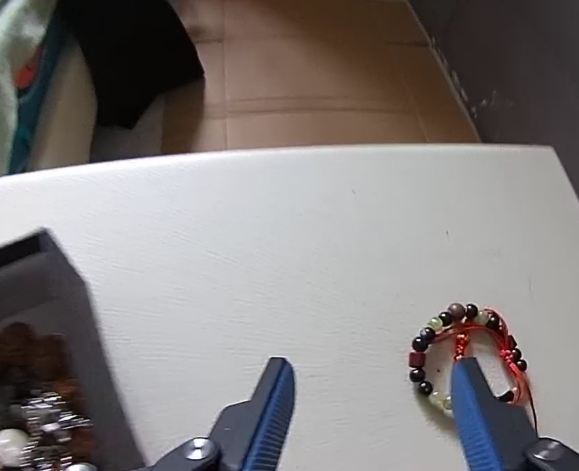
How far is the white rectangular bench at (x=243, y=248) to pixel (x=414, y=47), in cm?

100.9 cm.

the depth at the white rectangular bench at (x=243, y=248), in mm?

216 mm.

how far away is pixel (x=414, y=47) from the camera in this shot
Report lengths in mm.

1018 mm.

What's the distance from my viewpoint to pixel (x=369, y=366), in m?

0.193 m.

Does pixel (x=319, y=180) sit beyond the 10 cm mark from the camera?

Yep.

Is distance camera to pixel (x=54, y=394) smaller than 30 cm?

Yep.

